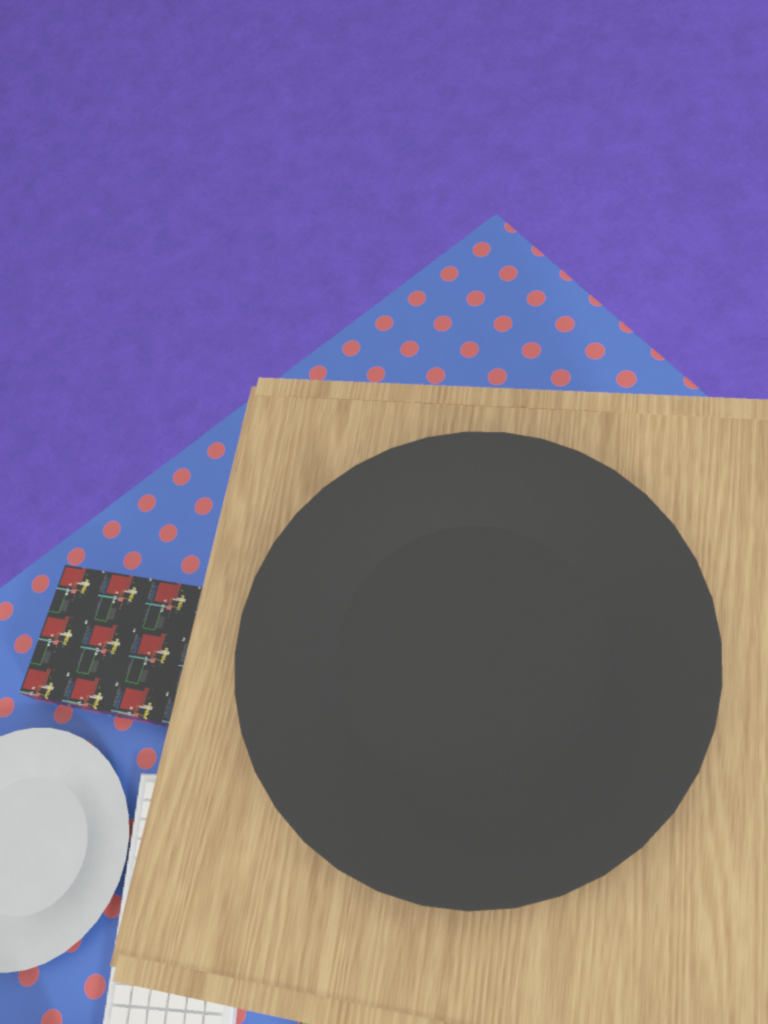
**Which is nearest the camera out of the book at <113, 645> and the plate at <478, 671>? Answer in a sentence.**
Pretty sure it's the plate.

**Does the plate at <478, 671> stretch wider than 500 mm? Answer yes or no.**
no

